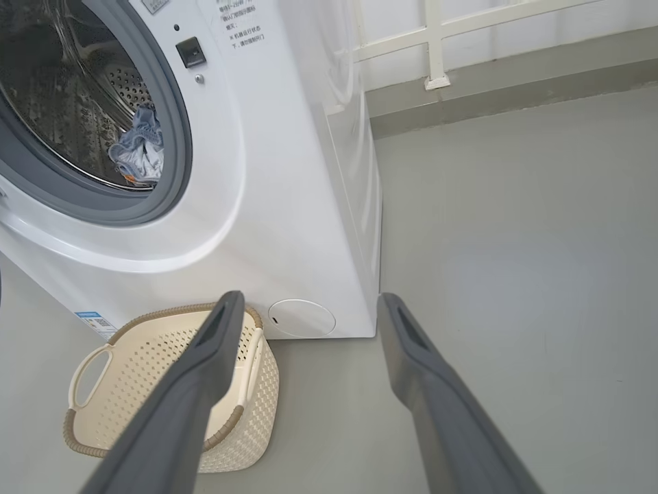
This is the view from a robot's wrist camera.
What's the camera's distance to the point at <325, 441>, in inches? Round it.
18
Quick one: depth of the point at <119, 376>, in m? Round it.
0.51
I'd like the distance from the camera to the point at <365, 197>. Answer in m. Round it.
0.55
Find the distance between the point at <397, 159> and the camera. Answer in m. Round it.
1.00
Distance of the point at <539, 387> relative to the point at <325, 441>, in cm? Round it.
28
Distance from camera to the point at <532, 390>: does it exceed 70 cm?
no
